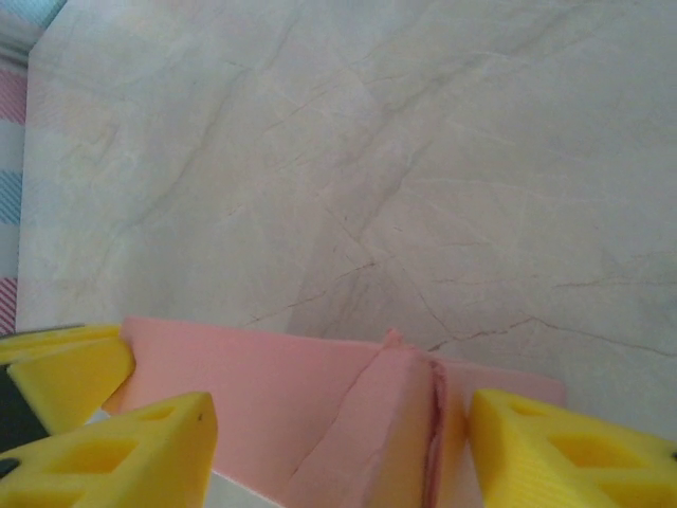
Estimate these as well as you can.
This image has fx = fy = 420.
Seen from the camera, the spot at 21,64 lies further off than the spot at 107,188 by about 25.7 centimeters.
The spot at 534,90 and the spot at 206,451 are 18.2 centimeters apart.
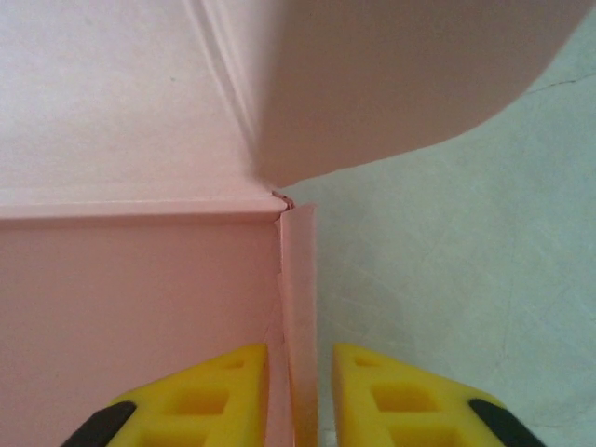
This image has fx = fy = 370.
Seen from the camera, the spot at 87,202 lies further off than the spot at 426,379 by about 5.2 centimeters.
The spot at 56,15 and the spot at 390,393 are 15.4 centimeters apart.
